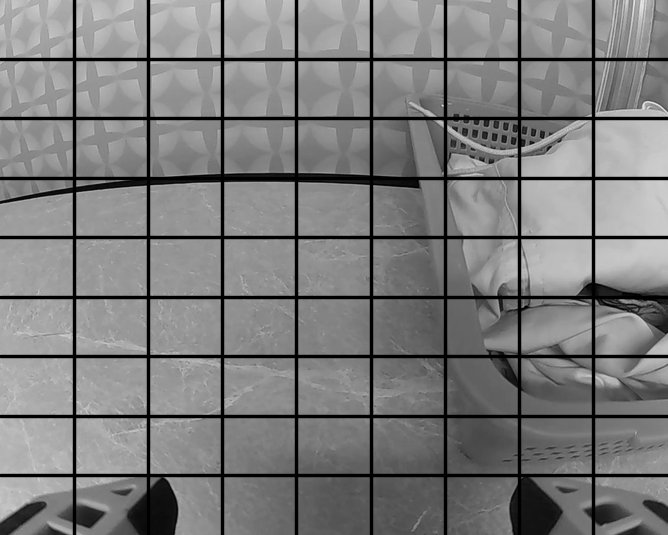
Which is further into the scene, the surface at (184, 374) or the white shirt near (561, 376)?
The surface at (184, 374)

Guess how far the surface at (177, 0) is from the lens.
Roughly 30.7 cm

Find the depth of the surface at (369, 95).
Roughly 38.2 cm

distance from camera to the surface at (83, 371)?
Roughly 21.6 cm

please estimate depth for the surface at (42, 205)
Roughly 39.6 cm

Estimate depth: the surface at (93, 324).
Roughly 24.8 cm

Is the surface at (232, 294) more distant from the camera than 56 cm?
No

